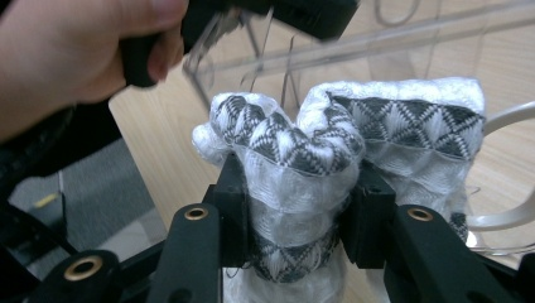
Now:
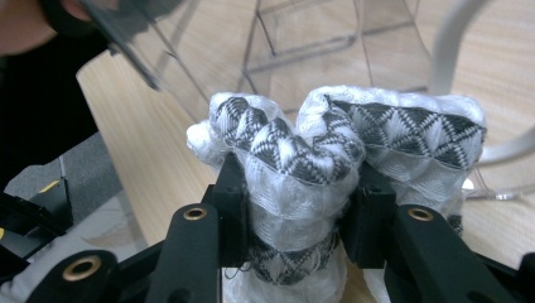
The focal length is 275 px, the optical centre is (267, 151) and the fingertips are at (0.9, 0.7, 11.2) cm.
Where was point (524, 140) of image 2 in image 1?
[520, 210]
